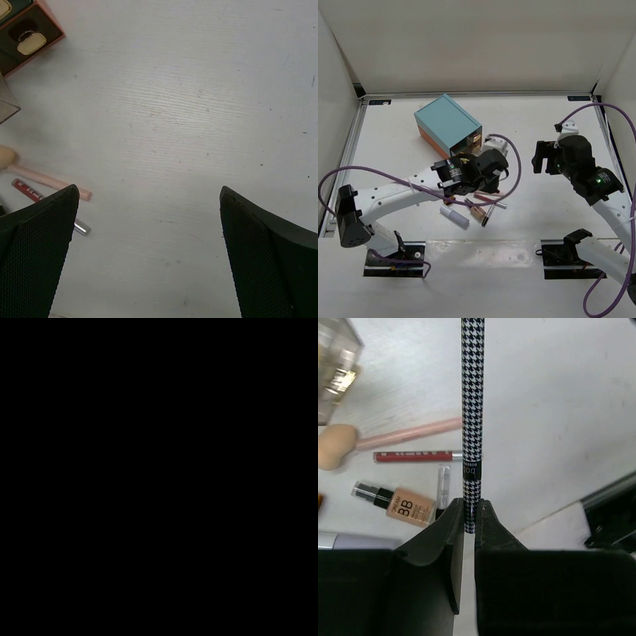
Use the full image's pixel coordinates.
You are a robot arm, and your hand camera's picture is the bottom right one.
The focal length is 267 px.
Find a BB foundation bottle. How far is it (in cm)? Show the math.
Location: (402, 507)
Endpoints: (353, 487), (433, 514)
Apparent size = sqrt((433 - 353)**2 + (514 - 487)**2) = 84 px
Actual size ~ 9.5 cm
Distance from the camera = focal length * actual size / apparent size = 267 * 9.5 / 84 = 30.2 cm
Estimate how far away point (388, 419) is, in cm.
31.8
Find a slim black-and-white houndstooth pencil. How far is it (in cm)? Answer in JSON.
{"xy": [472, 412], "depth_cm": 11.5}
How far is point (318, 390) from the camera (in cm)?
17.9
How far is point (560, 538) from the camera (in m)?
0.396
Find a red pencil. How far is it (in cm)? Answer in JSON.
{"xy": [415, 456], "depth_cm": 32.4}
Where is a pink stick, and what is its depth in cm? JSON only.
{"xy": [413, 433], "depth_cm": 32.2}
